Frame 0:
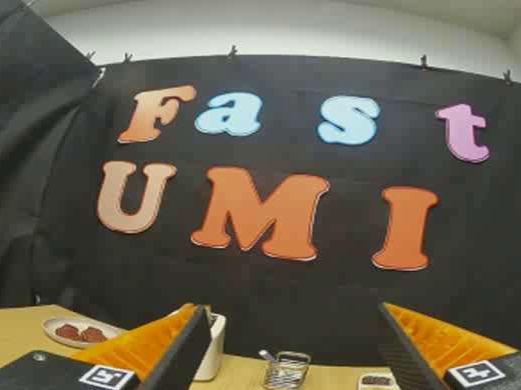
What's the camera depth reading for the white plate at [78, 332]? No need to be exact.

Approximately 723 mm.

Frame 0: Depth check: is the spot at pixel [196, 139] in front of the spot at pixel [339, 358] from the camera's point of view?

no

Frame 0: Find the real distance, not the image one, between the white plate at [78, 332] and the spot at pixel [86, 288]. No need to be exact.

The distance is about 270 mm.

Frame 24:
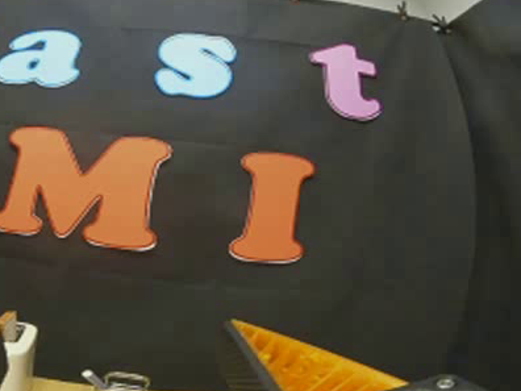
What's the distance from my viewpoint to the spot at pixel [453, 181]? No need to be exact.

Approximately 1121 mm.

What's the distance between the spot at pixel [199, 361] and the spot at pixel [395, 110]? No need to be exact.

It's about 850 mm.

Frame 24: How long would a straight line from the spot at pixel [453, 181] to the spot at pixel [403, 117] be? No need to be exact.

approx 241 mm

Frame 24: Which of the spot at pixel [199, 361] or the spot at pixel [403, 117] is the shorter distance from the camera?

The nearer one is the spot at pixel [199, 361].

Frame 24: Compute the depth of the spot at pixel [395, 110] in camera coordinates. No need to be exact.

Somewhere near 1110 mm.

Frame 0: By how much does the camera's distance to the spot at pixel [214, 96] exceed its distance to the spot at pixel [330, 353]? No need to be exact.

Just about 279 mm.

